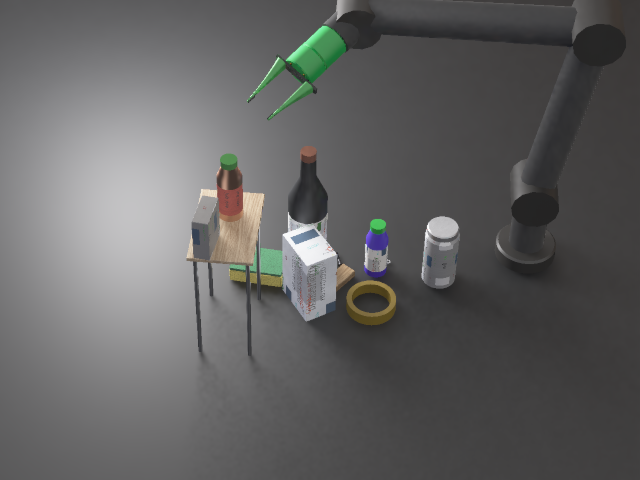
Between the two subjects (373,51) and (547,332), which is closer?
(547,332)

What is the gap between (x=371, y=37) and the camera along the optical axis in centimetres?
279.1

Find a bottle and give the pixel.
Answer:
(376, 249)

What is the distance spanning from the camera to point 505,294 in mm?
2873

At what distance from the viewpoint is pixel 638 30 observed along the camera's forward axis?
350.2 centimetres

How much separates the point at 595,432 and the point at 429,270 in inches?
17.99

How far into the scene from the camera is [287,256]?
278.2 cm

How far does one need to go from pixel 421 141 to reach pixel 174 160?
21.21 inches

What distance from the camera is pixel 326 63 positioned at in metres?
2.765

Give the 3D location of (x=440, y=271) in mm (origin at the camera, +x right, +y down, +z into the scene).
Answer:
(234, 61, 2840)

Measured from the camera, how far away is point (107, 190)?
3.067m

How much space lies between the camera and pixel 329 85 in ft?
10.929

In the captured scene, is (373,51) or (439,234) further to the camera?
(373,51)

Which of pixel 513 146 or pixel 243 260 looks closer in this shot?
pixel 243 260

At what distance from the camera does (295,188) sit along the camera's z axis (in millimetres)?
2764

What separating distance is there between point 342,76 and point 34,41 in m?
0.730

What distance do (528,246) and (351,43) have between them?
1.752 feet

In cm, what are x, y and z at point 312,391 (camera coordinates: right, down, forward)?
(-1.4, 27.8, 269.0)
